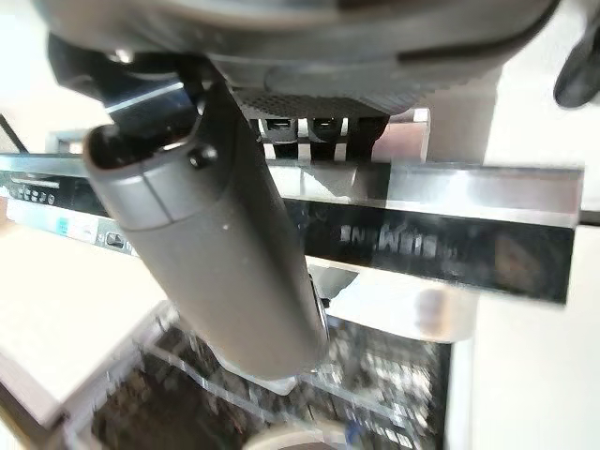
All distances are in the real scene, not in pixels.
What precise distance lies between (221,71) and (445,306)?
0.156 m

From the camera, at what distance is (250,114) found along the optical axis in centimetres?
8.7

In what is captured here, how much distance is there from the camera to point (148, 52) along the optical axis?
46 millimetres

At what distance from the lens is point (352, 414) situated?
63.1cm

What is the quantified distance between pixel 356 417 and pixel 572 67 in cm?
68.7

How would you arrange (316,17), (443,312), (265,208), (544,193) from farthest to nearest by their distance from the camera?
(443,312), (544,193), (265,208), (316,17)

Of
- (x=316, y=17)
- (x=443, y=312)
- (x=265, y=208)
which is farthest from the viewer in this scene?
(x=443, y=312)

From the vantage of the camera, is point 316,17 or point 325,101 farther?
point 325,101

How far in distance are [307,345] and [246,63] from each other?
8.0cm

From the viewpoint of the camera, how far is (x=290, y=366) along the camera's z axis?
9.2 centimetres

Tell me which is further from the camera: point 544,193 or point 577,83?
point 577,83

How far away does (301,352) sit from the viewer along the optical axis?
91 mm

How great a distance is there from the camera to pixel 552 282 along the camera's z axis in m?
0.092

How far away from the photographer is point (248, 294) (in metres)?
0.069

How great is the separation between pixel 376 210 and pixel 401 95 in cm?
7.4

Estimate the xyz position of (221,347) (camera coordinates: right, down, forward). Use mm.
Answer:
(-22, 33, 83)

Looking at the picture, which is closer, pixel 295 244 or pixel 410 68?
pixel 410 68

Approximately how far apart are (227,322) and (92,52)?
2.40 inches

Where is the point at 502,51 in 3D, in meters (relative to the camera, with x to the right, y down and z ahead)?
(0.035, -0.031, 0.047)

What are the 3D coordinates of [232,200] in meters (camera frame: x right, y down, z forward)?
(-0.013, -0.007, 0.057)

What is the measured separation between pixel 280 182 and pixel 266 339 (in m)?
0.088

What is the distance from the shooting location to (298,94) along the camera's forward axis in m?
0.064

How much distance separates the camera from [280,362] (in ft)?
0.293
